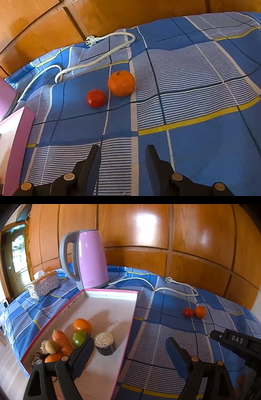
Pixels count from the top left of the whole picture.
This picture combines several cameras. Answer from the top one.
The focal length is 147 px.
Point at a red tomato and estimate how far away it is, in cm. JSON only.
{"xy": [96, 98], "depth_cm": 21.1}
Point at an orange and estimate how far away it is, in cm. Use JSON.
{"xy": [121, 83], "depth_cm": 19.9}
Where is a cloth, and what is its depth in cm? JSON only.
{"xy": [209, 146], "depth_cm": 12.5}
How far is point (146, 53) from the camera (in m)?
0.244
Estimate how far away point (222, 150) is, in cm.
11.6
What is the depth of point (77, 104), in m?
0.242
